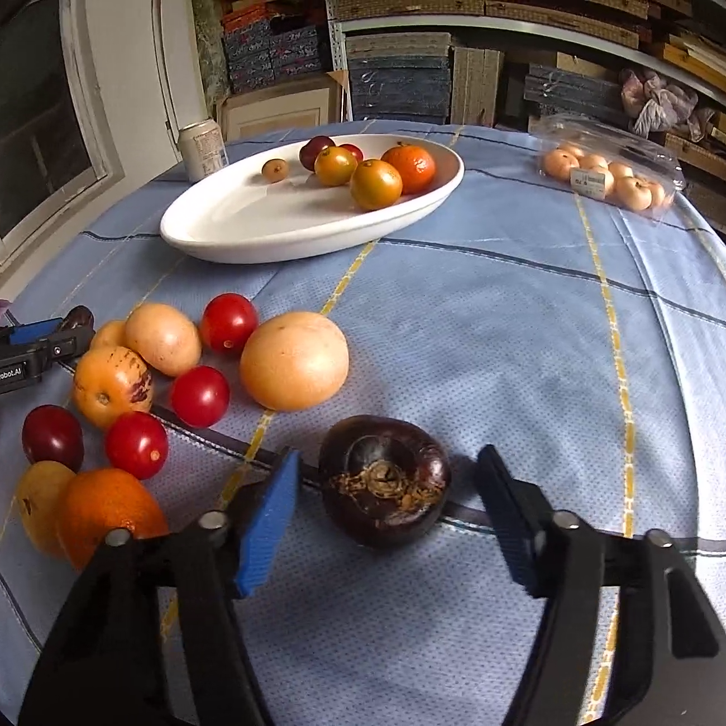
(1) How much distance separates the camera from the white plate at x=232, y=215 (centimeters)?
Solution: 27.1 cm or so.
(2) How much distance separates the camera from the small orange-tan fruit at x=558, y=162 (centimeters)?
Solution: 29.7 cm or so.
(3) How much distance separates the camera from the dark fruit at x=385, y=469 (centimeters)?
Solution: 10.7 cm or so.
